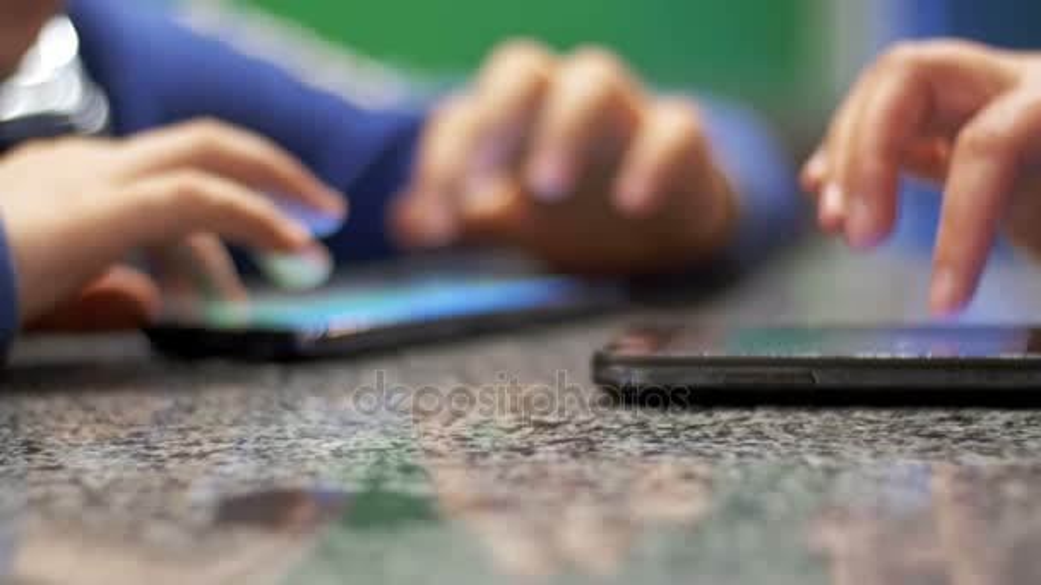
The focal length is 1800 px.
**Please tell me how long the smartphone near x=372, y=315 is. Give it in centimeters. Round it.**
13 centimeters.

